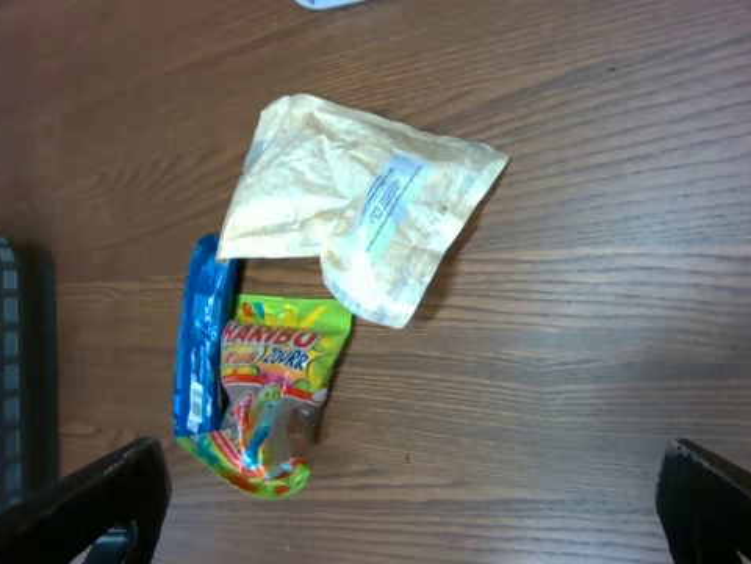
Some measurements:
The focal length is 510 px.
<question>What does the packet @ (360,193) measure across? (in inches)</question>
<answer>5.3in</answer>
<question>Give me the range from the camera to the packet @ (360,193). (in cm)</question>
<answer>36.3cm</answer>
